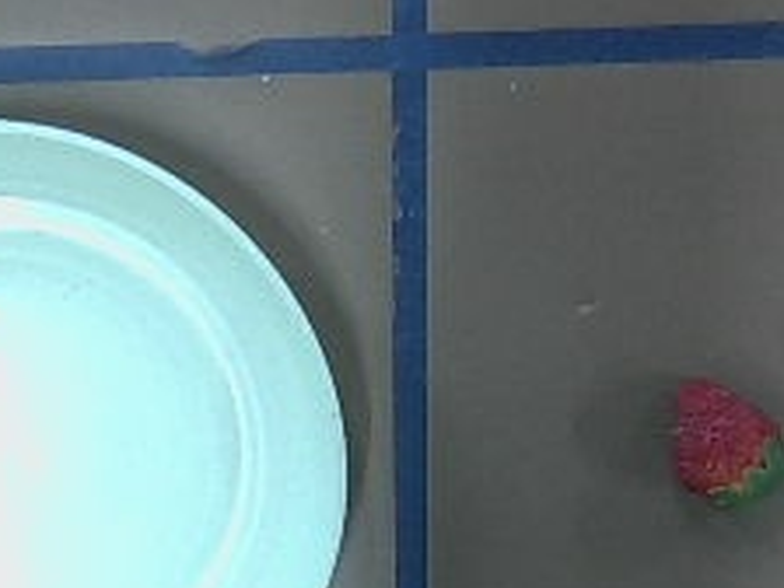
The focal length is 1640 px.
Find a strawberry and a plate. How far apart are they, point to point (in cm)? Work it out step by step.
Strawberry: at (733, 453), depth ≈ 44.8 cm
Plate: at (1, 442), depth ≈ 47.5 cm
Gap across the image ≈ 20.4 cm
Depth gap = 47.5 - 44.8 = 2.7 cm
Straight-line distance = sqrt(gap across the image^2 + depth gap^2) = sqrt(20.4^2 + 2.7^2) = 20.6 cm
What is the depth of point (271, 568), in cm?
47.4
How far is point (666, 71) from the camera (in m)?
0.452
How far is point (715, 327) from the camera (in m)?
0.469
